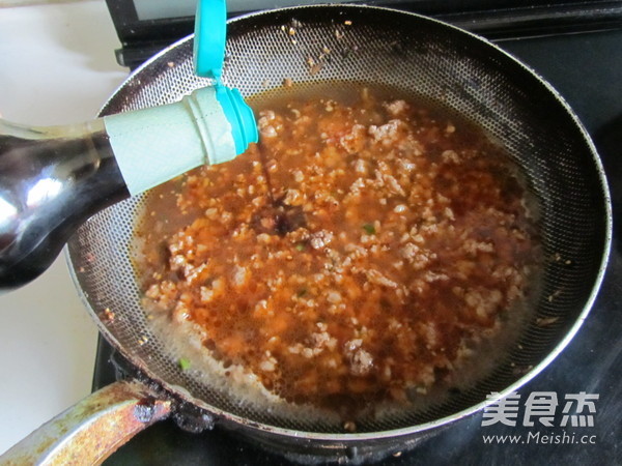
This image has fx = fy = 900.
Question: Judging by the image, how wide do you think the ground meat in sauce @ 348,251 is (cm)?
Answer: approx. 22.7 cm

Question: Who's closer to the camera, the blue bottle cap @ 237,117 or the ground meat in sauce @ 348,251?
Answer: the blue bottle cap

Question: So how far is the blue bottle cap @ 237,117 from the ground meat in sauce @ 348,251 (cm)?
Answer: approx. 14.5 cm

